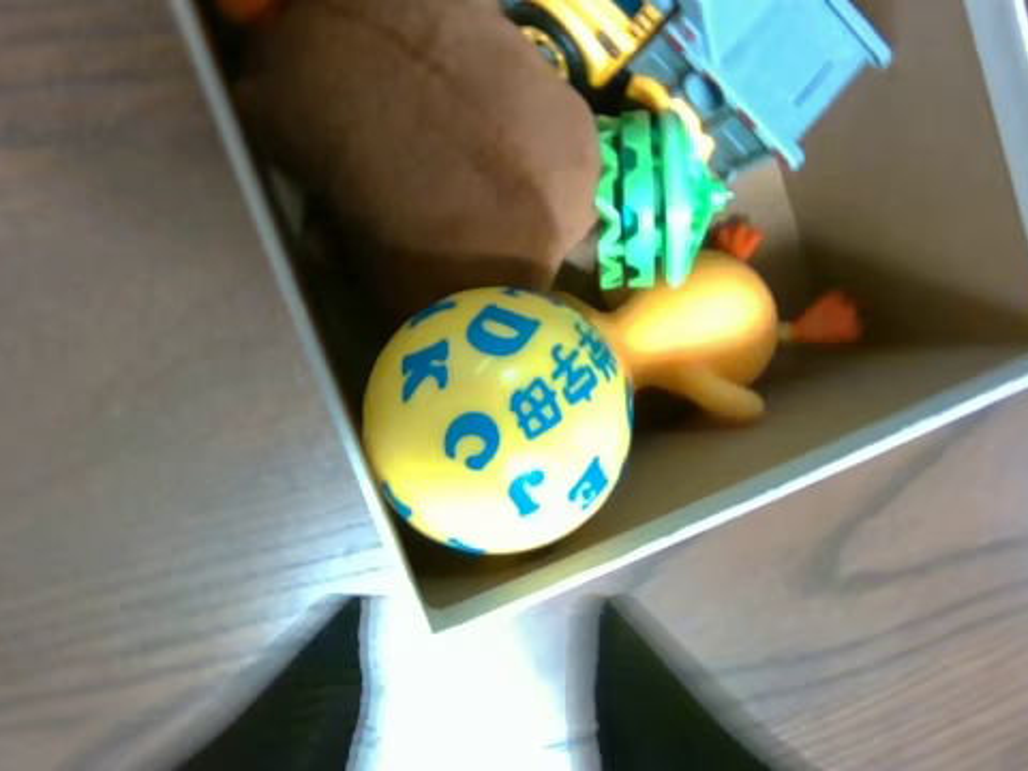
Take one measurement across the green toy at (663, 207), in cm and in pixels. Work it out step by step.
Actual size ≈ 4.7 cm
Endpoints: (663, 112), (663, 279)
Size in the image = 279 − 112 = 167 px
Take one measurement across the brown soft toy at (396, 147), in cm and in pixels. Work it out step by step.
Actual size ≈ 8.2 cm
Endpoints: (281, 162), (591, 122)
Size in the image = √((591 − 281)² + (162 − 122)²) = 313 px
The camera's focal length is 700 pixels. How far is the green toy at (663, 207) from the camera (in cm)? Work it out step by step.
Depth = focal length × actual size / size in the image = 700 × 4.7 / 167 = 19.7 cm
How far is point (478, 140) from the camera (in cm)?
16.3
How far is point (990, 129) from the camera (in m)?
0.179
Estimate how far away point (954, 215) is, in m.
0.197
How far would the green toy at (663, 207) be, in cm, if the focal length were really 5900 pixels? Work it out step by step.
Depth = focal length × actual size / size in the image = 5900 × 4.7 / 167 = 166.0 cm
